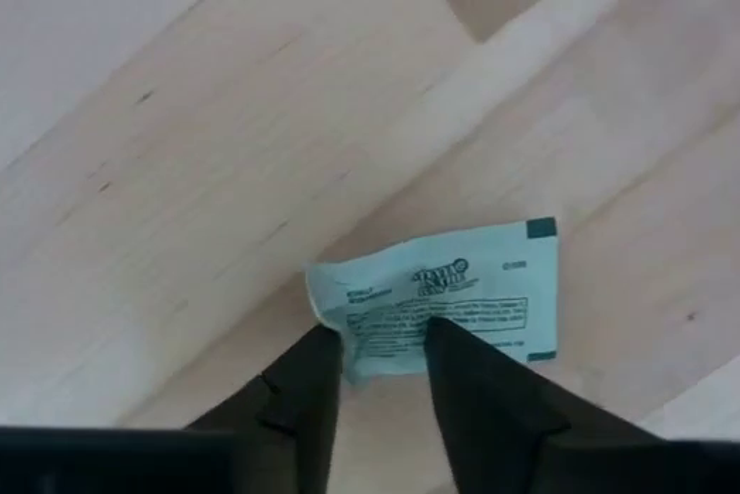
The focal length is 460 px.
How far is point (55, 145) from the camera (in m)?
0.106
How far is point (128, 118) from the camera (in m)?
0.105
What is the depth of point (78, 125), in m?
0.105
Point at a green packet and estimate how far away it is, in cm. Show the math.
Location: (473, 276)
Opposite edges: (320, 320), (557, 287)
Size in the image = sqrt((557 - 320)**2 + (320 - 287)**2) = 239 px
Real size ~ 5.5 cm
Distance from the camera = focal length * real size / size in the image = 460 * 5.5 / 239 = 10.6 cm
